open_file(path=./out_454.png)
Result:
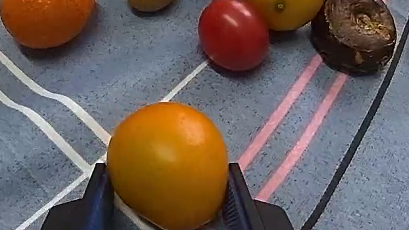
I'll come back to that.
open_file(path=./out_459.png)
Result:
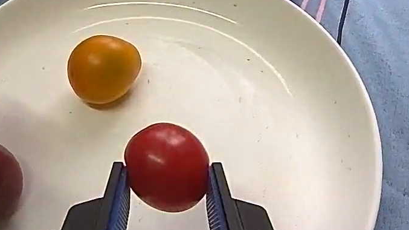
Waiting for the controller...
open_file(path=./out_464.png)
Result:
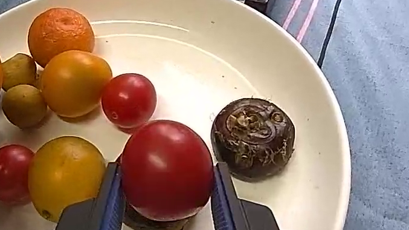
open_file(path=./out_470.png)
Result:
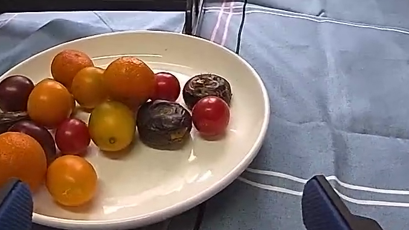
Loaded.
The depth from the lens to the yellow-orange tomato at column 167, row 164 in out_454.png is 100 mm.
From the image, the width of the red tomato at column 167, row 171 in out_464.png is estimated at 29 mm.
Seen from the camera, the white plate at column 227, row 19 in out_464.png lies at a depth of 233 mm.
